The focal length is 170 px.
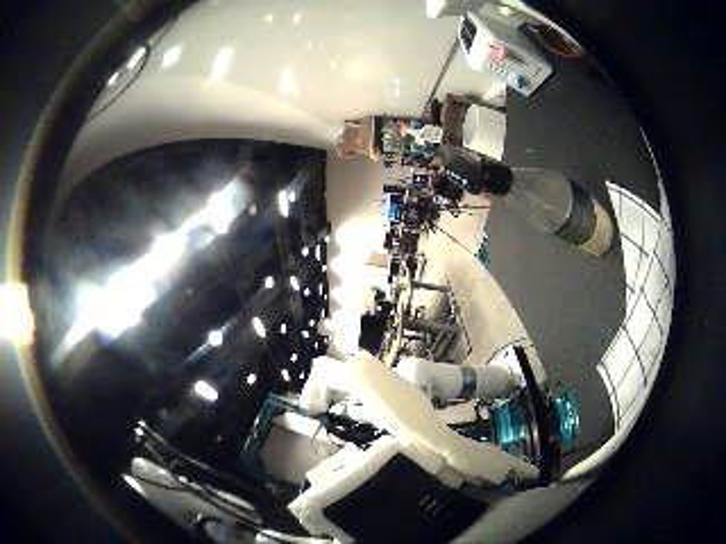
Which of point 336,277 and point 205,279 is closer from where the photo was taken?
point 205,279

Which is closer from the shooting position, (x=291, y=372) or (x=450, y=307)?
(x=450, y=307)

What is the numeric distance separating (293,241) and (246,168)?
2259 mm

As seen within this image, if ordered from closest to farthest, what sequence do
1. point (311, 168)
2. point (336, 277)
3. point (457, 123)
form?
point (457, 123)
point (311, 168)
point (336, 277)

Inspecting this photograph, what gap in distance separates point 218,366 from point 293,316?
8.531 ft

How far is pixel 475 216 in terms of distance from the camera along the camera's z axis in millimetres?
2010

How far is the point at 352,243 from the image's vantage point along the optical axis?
589.7cm

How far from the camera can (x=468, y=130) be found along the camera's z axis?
2.332 ft

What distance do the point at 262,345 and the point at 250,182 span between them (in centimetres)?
385.8

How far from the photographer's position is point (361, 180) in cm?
492.4

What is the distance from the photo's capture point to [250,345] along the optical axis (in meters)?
3.395

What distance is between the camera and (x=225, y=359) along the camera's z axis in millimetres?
2715

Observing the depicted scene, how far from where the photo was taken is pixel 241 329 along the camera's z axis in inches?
124.39

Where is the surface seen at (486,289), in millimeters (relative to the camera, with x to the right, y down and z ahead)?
(1300, 227, 1519)

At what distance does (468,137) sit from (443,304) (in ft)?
7.746

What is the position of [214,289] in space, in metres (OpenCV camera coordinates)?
(-2.704, 0.405, 2.536)

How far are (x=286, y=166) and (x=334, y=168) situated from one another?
5.794 feet

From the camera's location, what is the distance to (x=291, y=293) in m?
4.759

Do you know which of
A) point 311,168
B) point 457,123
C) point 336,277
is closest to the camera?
point 457,123

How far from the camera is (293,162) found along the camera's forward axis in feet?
13.051

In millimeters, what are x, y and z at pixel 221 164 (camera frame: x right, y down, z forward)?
(-2580, -1904, 2266)

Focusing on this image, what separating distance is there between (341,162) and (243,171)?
3.089 meters

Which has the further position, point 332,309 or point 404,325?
point 332,309
